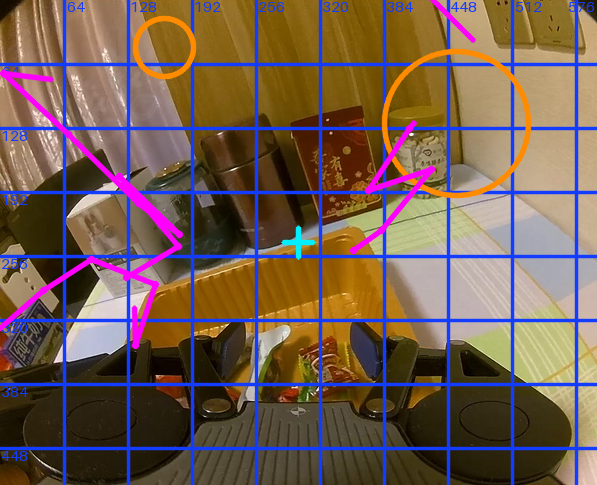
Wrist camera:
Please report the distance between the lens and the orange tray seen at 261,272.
304 millimetres
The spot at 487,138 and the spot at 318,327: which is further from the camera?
The spot at 487,138
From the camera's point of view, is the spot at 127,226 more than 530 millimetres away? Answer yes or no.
No
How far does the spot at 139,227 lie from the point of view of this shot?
395 millimetres
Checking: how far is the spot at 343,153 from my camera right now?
379 millimetres
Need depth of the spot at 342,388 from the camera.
203 millimetres
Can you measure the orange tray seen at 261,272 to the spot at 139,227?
241 millimetres
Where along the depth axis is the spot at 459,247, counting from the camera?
311 millimetres
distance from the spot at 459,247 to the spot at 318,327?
202 millimetres
